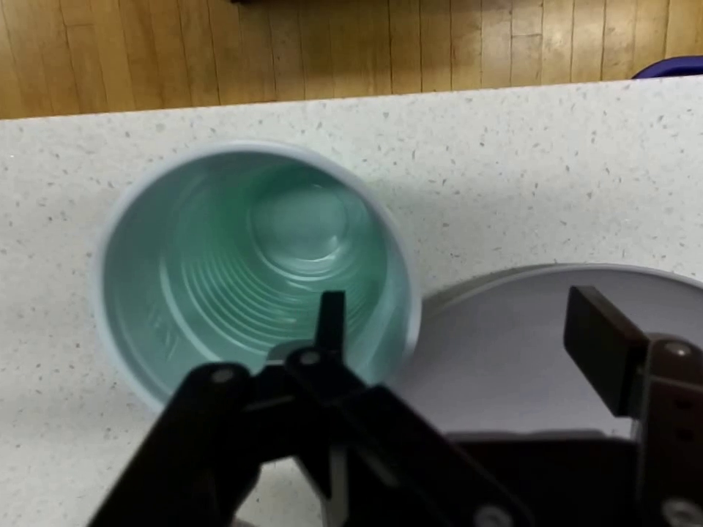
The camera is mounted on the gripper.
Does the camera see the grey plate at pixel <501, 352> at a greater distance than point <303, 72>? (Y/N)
N.
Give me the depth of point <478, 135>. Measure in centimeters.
24.8 cm.
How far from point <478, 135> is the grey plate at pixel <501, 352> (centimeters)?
11.0 cm.
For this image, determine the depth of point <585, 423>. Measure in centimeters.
28.3 cm.
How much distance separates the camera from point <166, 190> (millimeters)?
154 mm.
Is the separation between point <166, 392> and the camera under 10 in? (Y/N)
Y.
